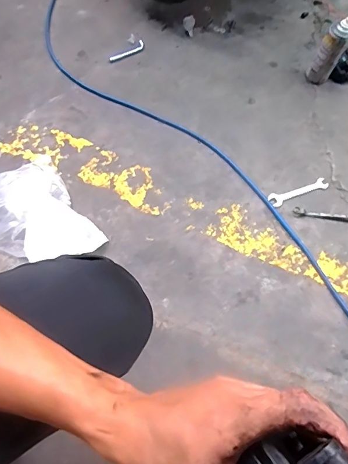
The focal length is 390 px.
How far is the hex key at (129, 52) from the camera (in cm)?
112.7
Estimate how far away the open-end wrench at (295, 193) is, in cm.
96.9
